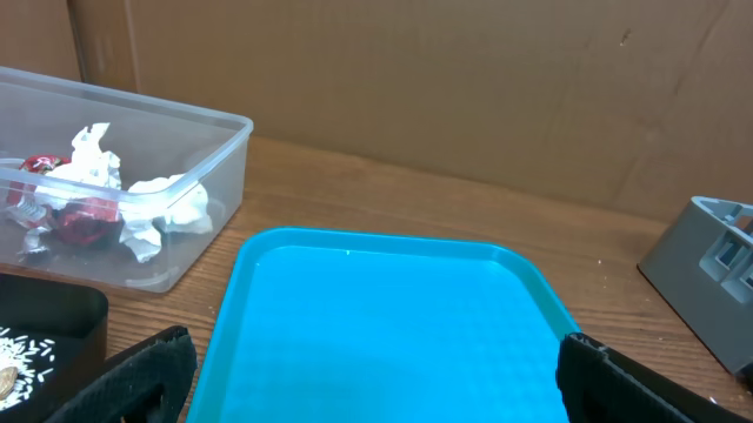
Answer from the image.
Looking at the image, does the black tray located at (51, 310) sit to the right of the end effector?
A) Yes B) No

B

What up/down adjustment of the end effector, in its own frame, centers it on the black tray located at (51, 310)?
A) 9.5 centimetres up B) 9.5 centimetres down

B

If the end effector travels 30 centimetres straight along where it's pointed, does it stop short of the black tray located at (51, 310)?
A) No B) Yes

A

